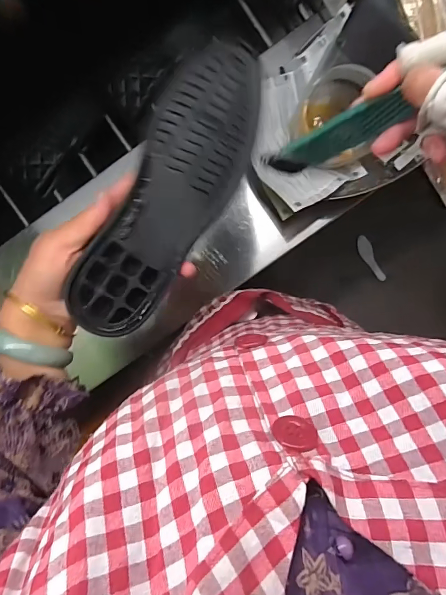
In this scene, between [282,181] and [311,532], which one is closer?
[311,532]

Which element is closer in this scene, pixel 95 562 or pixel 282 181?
pixel 95 562

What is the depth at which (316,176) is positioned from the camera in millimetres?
473

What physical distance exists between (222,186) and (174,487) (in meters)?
0.230

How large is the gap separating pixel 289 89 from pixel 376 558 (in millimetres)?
483

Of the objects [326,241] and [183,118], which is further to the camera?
[326,241]

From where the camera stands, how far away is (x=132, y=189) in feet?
0.946

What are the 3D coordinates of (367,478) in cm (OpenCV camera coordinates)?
(7.0, 8.8, 18.3)

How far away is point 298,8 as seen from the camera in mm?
540

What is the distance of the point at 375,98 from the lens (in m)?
0.219

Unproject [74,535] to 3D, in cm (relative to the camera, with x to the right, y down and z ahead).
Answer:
(-6.5, 10.5, 16.6)

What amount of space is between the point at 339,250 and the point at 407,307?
0.287 m

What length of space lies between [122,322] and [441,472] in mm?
229

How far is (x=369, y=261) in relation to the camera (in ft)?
4.158

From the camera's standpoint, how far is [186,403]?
21.8 centimetres

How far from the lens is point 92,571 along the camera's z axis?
0.505 ft

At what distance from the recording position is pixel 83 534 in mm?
165

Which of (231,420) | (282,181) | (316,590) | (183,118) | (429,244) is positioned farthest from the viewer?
(429,244)

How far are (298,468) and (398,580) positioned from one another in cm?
5.9

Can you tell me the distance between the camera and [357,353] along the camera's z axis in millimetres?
221

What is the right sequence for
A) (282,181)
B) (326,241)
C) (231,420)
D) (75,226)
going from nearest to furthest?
(231,420), (75,226), (282,181), (326,241)

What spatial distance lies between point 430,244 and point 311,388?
1092 millimetres

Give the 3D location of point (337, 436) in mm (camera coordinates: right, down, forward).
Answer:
(60, 73, 198)
